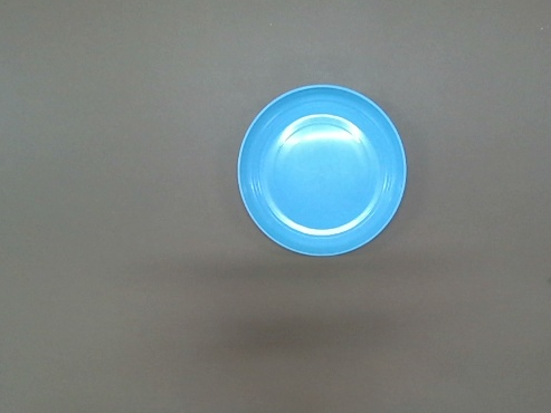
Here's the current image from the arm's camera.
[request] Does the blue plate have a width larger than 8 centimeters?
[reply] yes
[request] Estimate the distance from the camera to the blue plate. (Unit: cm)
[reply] 52.2
